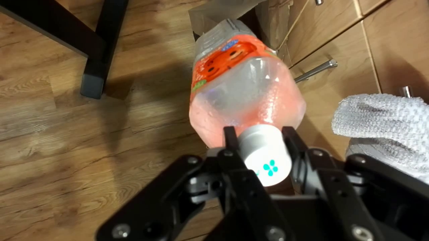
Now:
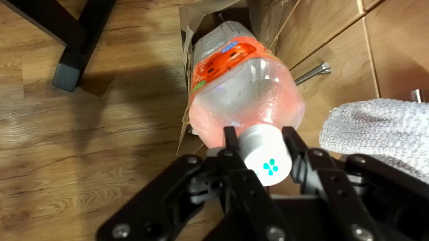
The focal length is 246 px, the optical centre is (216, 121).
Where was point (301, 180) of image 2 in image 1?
on the gripper
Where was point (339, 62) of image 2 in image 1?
[343, 57]
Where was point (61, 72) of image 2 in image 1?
[86, 82]
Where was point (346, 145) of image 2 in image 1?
[354, 130]
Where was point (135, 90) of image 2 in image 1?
[154, 90]
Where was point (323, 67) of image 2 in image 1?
[330, 63]
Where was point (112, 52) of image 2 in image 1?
[129, 56]
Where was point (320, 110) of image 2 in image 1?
[330, 98]
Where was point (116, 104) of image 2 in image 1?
[139, 105]
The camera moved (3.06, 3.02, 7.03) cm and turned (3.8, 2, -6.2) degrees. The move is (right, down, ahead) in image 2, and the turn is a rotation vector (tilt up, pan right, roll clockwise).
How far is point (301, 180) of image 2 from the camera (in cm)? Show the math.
In image 1: it moves with the camera, so can't triangulate
Depth ≈ 13.7 cm
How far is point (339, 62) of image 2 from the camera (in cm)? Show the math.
In image 1: (343, 57)
Lens distortion: small
With the camera's turn undone = (343, 57) rotated by (-3.8, -2, 6.2) degrees = (336, 88)
Shift in y = 88 − 62 = 26 px
Pixels from centre = 88 − 121 = -33 px
Depth = (focal length × move down − pixels from centre × move ahead) ÷ shift = (246 × 3.02 − (-33) × 7.03) ÷ 26 = (742.92 − (-231.99)) ÷ 26 = 974.91 ÷ 26 = 37.5 cm
